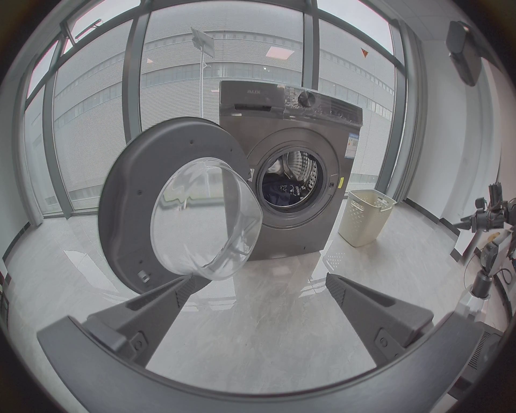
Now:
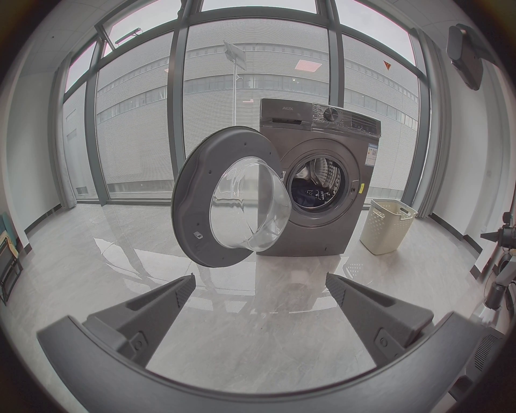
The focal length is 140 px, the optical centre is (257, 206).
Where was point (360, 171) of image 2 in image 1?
[340, 164]
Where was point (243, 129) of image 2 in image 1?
[190, 121]
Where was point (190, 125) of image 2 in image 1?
[148, 120]
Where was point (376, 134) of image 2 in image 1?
[358, 123]
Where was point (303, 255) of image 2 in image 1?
[281, 256]
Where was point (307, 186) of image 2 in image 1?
[280, 181]
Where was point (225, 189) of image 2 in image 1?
[169, 206]
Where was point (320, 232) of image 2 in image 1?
[297, 231]
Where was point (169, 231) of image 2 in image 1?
hidden
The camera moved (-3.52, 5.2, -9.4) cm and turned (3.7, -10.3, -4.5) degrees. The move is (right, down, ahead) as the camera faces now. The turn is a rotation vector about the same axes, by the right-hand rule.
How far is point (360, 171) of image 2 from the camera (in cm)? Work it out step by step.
In image 1: (340, 164)
Lens distortion: too large to triangulate
Estimated depth ≈ 58.2 cm
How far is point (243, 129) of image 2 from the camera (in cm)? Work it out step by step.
In image 1: (190, 121)
Lens distortion: too large to triangulate
Estimated depth ≈ 33.8 cm
